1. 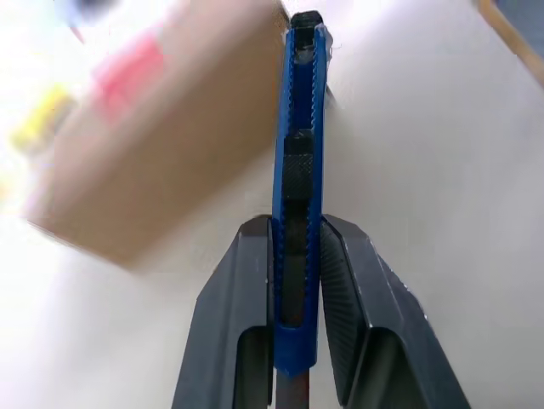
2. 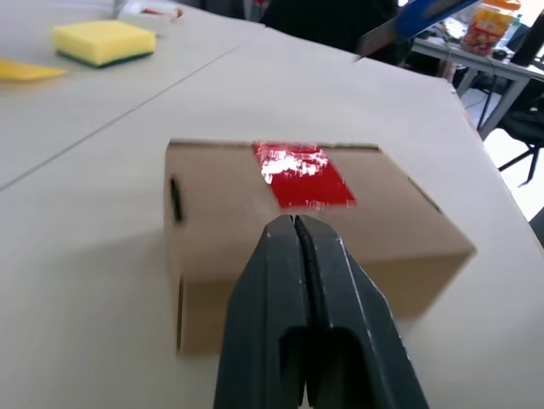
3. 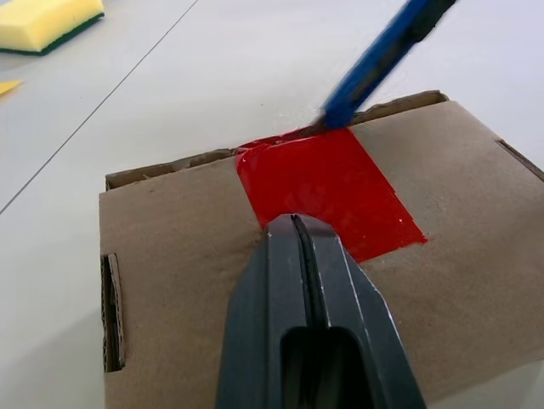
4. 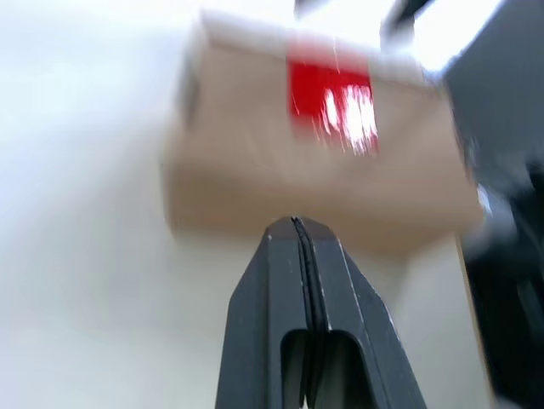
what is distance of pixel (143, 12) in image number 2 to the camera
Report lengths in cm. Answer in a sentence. The range from the camera to pixel (143, 12) in image number 2 is 59.9 cm.
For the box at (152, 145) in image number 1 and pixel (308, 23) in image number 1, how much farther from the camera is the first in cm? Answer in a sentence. The front-to-back separation from pixel (308, 23) in image number 1 back to the box at (152, 145) in image number 1 is 6.8 cm.
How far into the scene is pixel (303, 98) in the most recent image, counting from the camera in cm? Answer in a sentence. Pixel (303, 98) in the most recent image lies at roughly 17.4 cm from the camera.
